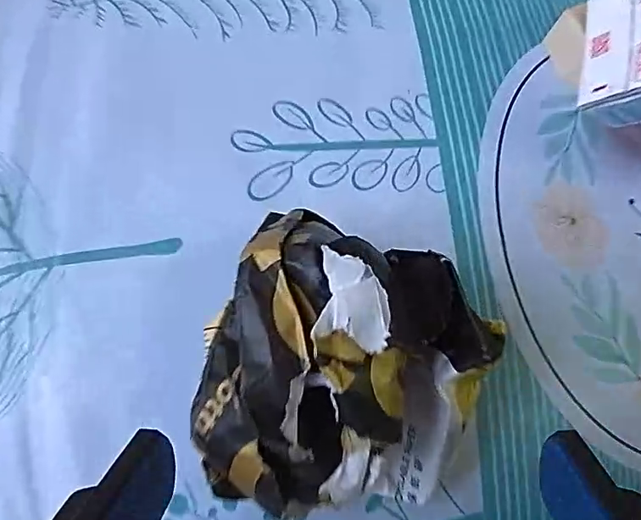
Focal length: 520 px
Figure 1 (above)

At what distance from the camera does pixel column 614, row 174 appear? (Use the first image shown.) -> 184 mm
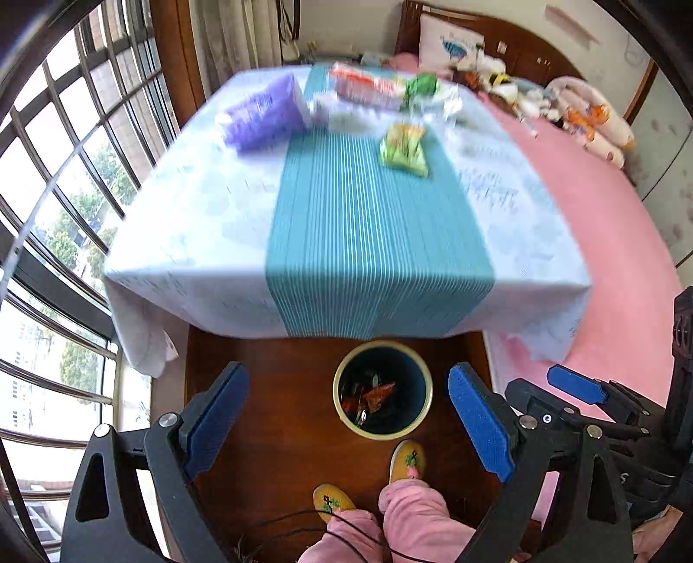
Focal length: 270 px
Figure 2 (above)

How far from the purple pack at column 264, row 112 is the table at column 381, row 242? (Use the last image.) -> 241 mm
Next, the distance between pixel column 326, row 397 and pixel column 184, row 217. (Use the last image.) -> 703 mm
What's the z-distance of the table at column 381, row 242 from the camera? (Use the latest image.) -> 255 mm
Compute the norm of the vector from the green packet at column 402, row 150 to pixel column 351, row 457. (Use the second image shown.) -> 820 mm
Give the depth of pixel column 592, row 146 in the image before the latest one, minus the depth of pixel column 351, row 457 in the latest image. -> -541 mm
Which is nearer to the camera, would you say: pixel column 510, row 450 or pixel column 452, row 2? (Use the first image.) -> pixel column 510, row 450
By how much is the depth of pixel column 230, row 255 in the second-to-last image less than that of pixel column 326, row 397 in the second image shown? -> 647 mm
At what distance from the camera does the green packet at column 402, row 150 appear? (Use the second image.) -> 311 mm
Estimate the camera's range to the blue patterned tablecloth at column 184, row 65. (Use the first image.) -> 176 mm
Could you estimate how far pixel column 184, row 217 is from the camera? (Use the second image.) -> 259 mm
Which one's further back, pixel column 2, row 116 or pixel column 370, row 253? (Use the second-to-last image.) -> pixel column 2, row 116
